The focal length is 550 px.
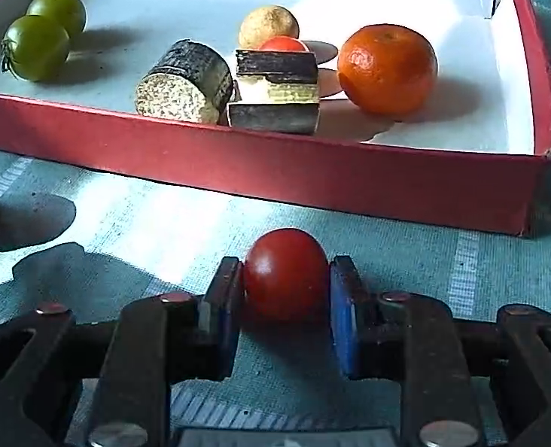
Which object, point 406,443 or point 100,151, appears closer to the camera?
point 406,443

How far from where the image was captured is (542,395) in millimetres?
66

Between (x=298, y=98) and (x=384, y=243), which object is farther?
(x=298, y=98)

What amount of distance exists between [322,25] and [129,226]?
0.559 ft

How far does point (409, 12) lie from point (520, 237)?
180 mm

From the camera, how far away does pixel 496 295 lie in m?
0.170

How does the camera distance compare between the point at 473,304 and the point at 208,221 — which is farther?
the point at 208,221

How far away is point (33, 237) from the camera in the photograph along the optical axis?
19.3 cm

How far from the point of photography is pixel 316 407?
14.3 cm

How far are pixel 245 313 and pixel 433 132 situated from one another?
123 millimetres

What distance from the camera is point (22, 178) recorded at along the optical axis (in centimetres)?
21.6

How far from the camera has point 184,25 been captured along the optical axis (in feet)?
1.005

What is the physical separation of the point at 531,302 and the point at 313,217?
3.17 inches

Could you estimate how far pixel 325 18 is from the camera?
30.7cm

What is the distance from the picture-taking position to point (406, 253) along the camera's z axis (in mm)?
185

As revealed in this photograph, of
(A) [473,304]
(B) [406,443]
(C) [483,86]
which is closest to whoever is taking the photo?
(B) [406,443]

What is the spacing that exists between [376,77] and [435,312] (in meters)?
0.152

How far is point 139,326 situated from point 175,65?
14.8 centimetres

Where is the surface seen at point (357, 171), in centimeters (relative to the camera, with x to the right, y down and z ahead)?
(2.6, -1.7, 18.1)

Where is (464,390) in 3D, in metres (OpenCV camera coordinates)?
(0.024, 0.023, 0.069)

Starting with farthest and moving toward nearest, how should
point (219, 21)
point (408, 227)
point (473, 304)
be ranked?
point (219, 21) → point (408, 227) → point (473, 304)

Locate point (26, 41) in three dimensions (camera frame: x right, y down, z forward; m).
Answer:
(-0.123, -0.086, 0.247)

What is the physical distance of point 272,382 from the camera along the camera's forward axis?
149 millimetres
